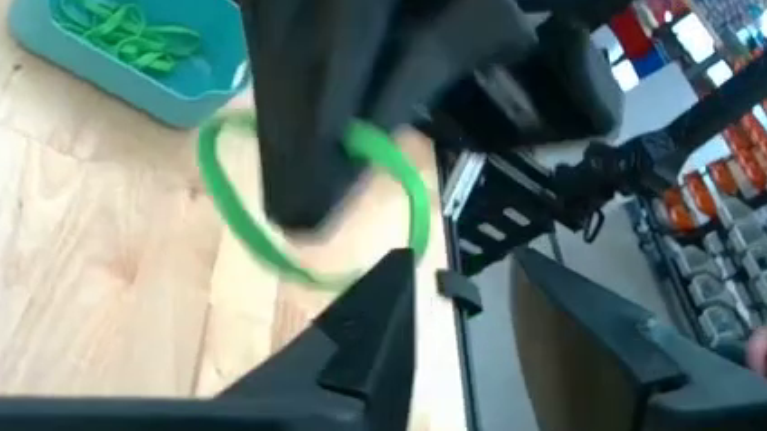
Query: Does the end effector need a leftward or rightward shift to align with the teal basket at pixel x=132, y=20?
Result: I'd say left.
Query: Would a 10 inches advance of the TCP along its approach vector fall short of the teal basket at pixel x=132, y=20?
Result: yep
